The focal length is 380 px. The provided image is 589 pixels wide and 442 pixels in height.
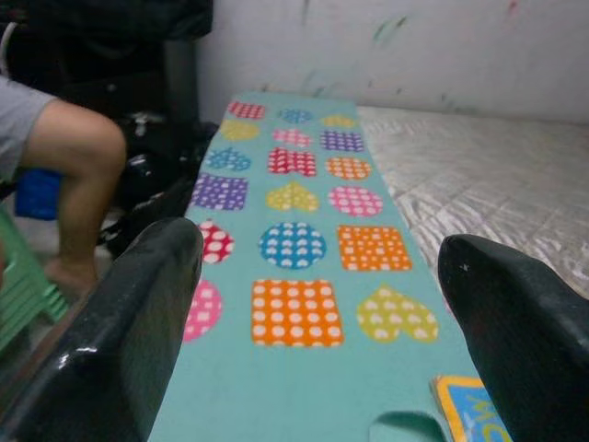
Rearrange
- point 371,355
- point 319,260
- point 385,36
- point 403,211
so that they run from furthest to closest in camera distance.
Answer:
point 385,36 → point 403,211 → point 319,260 → point 371,355

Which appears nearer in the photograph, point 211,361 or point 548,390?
point 548,390

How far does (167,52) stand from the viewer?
99.1 centimetres

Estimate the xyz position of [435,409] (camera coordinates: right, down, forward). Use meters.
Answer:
(0.169, 0.235, 0.468)

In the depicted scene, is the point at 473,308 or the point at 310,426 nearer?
the point at 473,308

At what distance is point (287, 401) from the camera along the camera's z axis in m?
0.461

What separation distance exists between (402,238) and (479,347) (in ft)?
2.288

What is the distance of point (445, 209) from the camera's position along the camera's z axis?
865 mm

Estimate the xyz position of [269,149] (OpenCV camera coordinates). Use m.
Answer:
(-0.081, -0.190, 1.010)

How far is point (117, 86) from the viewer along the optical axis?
1.028 meters

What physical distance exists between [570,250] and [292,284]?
0.591 meters

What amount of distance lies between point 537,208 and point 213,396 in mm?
845

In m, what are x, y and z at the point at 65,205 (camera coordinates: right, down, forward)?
(-0.499, -0.031, 0.800)

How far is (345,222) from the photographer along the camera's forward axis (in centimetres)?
78.7

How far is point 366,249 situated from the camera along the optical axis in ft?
2.368

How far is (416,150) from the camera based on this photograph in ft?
3.681

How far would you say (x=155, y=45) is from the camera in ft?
3.204

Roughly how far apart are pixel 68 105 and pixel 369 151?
739 mm

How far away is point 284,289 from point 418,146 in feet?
2.408

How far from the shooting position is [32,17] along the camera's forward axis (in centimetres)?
91.2

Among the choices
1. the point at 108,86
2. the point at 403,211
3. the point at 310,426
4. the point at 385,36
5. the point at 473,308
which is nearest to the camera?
the point at 473,308

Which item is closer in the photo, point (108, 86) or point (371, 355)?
point (371, 355)
